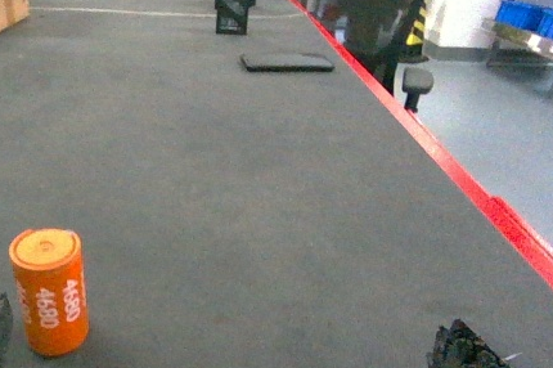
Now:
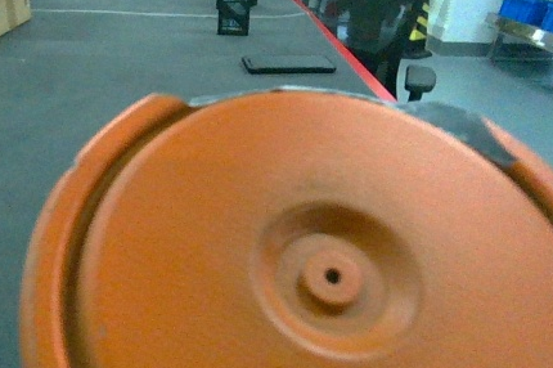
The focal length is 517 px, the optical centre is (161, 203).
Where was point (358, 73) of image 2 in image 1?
[356, 73]
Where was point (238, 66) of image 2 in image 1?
[236, 64]
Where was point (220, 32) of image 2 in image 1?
[218, 31]
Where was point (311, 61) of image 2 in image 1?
[310, 59]
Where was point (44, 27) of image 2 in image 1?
[42, 25]
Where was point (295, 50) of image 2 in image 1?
[293, 50]
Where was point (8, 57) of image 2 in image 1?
[5, 53]
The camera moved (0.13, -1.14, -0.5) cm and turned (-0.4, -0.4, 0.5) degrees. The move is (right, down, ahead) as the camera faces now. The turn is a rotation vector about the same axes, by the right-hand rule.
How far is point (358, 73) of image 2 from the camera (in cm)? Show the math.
Same point in image 1: (356, 73)
Lens distortion: small
With the camera's turn undone = (356, 73) rotated by (0.4, 0.4, -0.5) degrees = (359, 67)
Shift in y = 67 − 73 = -6 px, too small to triangulate
Depth ≈ 98.2 cm
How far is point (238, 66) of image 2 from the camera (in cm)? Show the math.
Same point in image 1: (236, 64)
Lens distortion: small
With the camera's turn undone = (236, 64) rotated by (0.4, 0.4, -0.5) degrees = (239, 59)
Shift in y = 59 − 66 = -7 px, too small to triangulate
Depth ≈ 101.3 cm
